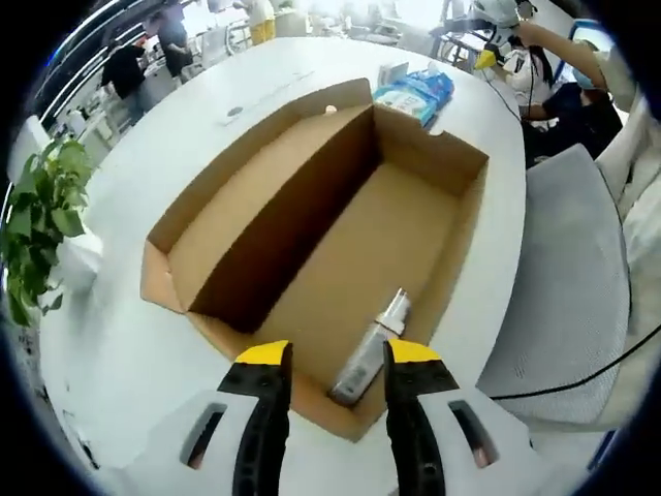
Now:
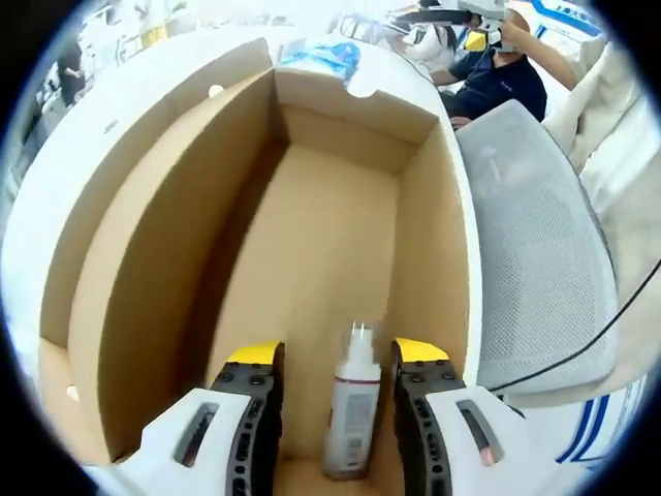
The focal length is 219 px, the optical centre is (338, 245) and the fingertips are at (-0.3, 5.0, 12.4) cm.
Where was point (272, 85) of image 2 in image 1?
[371, 116]
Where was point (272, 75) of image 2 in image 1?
[371, 110]
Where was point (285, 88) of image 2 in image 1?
[380, 119]
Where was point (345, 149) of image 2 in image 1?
[421, 171]
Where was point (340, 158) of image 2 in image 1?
[416, 178]
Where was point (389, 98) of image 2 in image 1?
[452, 138]
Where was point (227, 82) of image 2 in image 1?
[339, 105]
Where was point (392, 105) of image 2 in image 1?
[453, 145]
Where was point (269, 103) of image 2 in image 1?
[368, 129]
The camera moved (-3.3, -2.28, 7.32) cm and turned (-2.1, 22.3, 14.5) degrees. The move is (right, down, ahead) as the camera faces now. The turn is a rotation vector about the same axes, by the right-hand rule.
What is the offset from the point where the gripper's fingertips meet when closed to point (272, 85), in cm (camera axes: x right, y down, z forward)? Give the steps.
Match in image 1: (371, 116)
Lens distortion: too large to triangulate
Depth ≈ 14.4 cm
Right of the camera ≈ -5.7 cm
Down from the camera ≈ -13.8 cm
Offset = (right, down, depth) - fingertips = (-5.7, -13.8, 14.4) - (-0.3, 5.0, 12.4) = (-5.4, -18.8, 2.0) cm
If I closed now, would that point be between the fingertips? no
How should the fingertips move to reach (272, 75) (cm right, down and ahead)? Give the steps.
Match in image 1: (371, 110)
Lens distortion: too large to triangulate
Depth ≈ 13.6 cm
Right of the camera ≈ -5.6 cm
Down from the camera ≈ -14.3 cm
Offset = (right, down, depth) - fingertips = (-5.6, -14.3, 13.6) - (-0.3, 5.0, 12.4) = (-5.3, -19.3, 1.2) cm
If I closed now, would that point be between the fingertips? no
